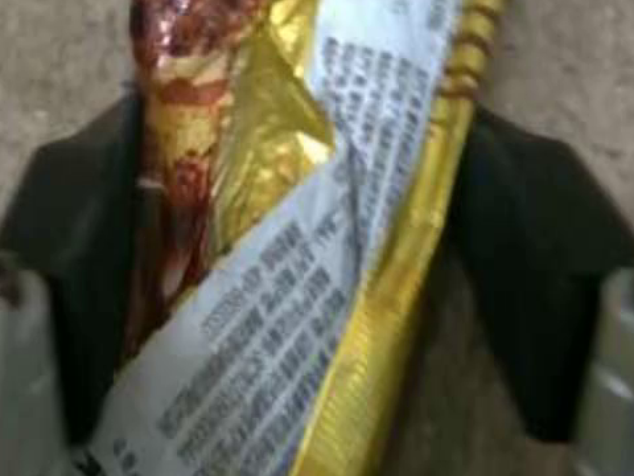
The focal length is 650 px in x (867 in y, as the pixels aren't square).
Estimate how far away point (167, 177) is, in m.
0.118
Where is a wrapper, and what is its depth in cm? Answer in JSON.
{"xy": [308, 76], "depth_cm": 11.8}
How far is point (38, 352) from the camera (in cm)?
8.2
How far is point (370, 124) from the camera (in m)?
0.117
